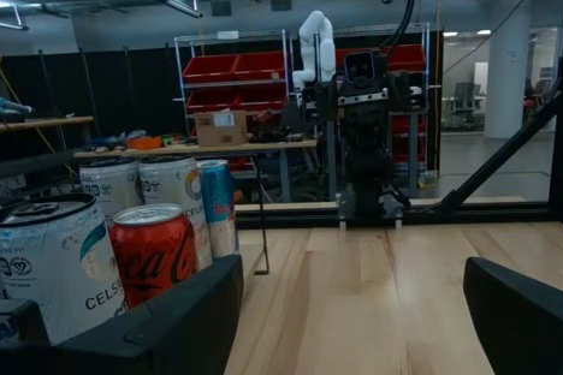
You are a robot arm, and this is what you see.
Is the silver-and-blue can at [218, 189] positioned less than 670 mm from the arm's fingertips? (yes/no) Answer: yes
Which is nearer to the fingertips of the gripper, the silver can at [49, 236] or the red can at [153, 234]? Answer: silver can
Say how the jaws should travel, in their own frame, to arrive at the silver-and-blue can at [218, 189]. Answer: left 145 mm, down 81 mm and forward 355 mm
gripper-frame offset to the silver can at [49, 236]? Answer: left 160 mm, down 28 mm and forward 93 mm
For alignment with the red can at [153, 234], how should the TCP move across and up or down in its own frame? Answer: left 144 mm and down 63 mm
